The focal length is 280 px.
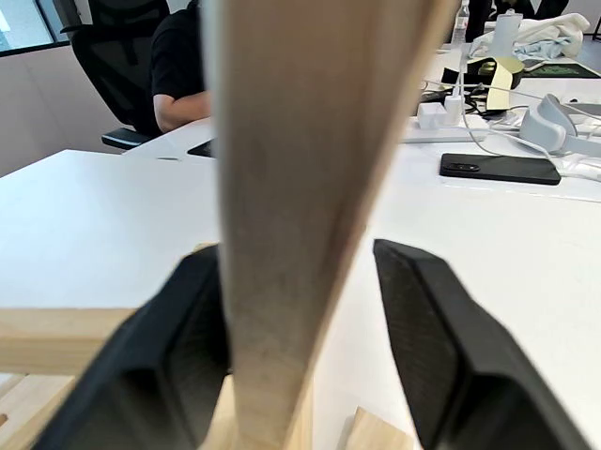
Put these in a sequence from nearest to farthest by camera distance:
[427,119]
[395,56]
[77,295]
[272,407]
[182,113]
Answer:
[395,56]
[272,407]
[77,295]
[427,119]
[182,113]

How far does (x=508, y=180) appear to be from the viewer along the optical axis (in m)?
0.389

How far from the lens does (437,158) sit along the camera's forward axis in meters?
0.461

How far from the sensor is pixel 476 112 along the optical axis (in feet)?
1.959

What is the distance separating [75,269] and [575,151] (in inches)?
27.80

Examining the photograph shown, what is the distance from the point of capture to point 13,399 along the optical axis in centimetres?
19.1

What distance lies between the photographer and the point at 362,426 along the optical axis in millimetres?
156

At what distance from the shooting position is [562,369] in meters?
0.193

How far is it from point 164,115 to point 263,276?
92.7cm

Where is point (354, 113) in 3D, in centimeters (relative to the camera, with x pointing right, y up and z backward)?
(0.8, 2.0, -4.6)

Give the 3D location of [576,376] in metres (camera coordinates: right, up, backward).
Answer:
(0.181, -0.094, -0.188)

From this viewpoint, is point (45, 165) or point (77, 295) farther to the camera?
point (45, 165)

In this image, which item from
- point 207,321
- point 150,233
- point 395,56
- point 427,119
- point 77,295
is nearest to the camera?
point 395,56

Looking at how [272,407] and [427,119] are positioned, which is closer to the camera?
[272,407]

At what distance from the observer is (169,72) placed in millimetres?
823

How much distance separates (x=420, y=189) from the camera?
39.2cm

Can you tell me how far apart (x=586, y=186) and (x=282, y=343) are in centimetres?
47.7

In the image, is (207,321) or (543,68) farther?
(543,68)

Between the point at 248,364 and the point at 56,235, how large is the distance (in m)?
0.439

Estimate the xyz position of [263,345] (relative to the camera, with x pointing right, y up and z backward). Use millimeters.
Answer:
(-11, -27, -71)

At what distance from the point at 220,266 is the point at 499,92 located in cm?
83.0

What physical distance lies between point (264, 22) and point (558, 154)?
1.829 feet

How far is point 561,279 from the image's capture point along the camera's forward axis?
0.823 ft
